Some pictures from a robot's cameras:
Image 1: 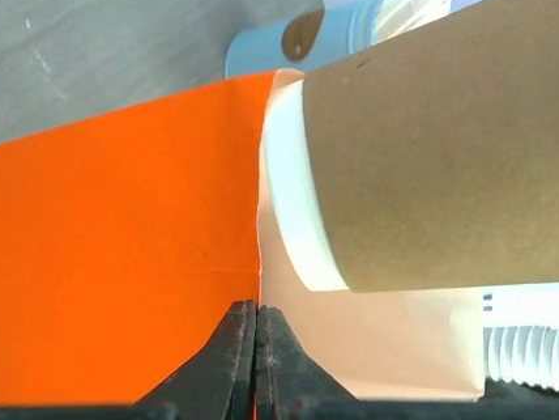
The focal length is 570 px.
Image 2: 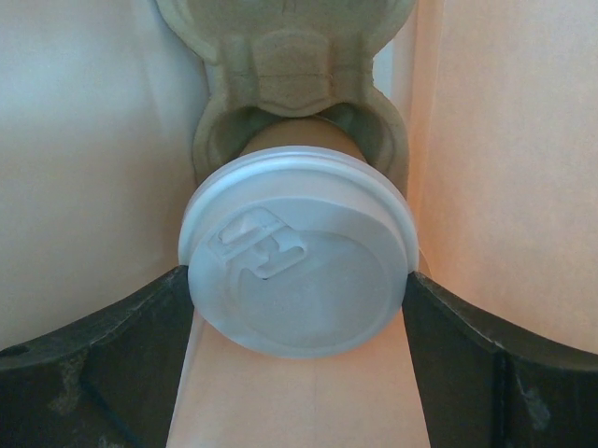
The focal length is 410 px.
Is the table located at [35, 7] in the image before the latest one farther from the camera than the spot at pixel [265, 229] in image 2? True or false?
true
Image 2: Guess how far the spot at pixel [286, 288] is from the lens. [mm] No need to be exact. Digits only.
139
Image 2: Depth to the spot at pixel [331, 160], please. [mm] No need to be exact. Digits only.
128
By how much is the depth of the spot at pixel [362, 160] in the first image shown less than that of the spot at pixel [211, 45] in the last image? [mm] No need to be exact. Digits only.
45
